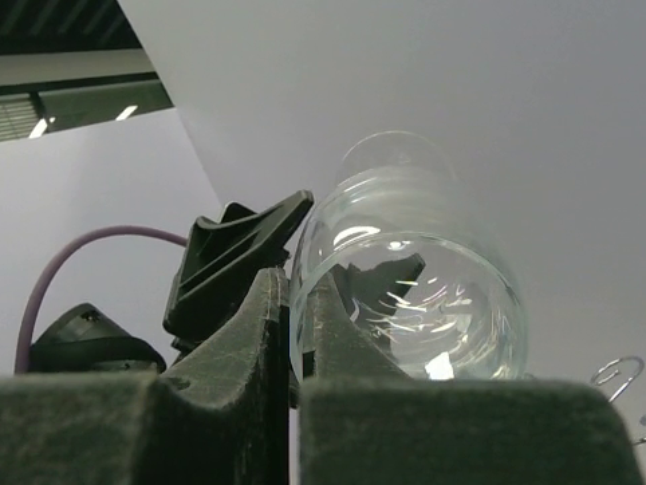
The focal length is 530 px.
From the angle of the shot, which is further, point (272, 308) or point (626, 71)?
point (626, 71)

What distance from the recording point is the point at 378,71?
804mm

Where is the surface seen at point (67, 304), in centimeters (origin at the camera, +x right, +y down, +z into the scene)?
(-43.5, 10.6, 89.5)

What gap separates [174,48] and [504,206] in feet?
2.443

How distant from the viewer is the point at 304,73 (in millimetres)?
890

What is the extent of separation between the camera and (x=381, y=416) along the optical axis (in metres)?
0.033

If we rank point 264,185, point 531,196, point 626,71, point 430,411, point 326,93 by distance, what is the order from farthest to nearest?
1. point 264,185
2. point 326,93
3. point 531,196
4. point 626,71
5. point 430,411

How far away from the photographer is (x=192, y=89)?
1.089 metres

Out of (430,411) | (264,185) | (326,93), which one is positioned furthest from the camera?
(264,185)

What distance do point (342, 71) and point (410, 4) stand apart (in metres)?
0.158

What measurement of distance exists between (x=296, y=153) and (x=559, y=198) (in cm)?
46.6

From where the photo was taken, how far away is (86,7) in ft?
8.597

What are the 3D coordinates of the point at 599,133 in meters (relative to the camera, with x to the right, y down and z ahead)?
(0.350, -0.138, 0.653)

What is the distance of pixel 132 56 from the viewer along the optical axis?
3154 mm

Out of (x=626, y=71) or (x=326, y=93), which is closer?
(x=626, y=71)

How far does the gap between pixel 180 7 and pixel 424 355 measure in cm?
103.0

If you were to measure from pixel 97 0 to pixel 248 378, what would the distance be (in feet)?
10.018

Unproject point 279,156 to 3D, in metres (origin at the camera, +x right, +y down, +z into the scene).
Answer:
(-0.084, -0.166, 1.004)

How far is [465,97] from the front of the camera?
2.419ft

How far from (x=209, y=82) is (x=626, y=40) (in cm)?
74.3

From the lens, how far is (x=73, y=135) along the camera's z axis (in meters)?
0.981

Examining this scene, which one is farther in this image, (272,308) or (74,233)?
(74,233)

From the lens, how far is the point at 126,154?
3.426 ft
